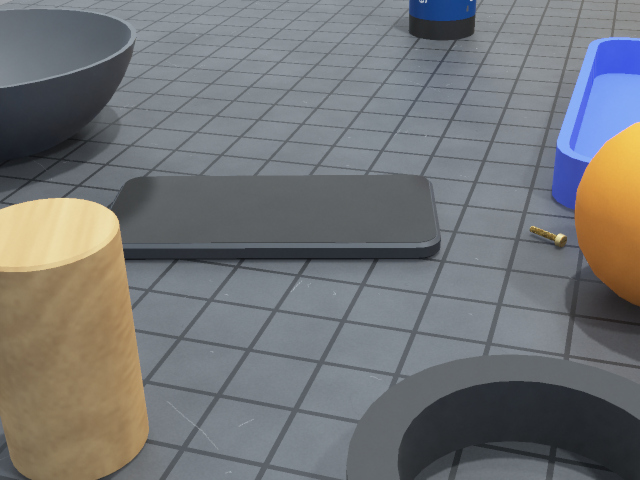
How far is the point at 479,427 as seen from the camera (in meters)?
0.285

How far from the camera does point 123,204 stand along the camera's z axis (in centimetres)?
43.2

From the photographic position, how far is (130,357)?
0.274 m

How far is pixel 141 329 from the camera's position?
351 mm

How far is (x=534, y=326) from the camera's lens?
34.6cm

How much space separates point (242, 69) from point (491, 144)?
0.213 metres

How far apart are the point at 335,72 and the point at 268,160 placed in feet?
0.516

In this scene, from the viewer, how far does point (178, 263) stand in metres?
0.396

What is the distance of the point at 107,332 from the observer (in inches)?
10.25

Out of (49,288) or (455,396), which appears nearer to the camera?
(49,288)

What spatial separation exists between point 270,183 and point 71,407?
0.207 meters

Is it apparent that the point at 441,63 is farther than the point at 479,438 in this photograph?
Yes

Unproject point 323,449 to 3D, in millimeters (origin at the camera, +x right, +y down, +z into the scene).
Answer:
(1, 67, 288)

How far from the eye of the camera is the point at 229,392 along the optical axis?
31.5cm

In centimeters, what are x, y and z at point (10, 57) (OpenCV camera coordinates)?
(-20.0, -11.8, 58.2)

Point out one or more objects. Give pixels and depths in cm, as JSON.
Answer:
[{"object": "bolt", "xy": [550, 236], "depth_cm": 40.2}, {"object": "phone", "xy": [277, 217], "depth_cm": 41.5}]

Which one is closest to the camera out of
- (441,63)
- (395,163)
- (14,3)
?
(395,163)

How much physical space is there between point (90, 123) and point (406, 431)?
36.0cm
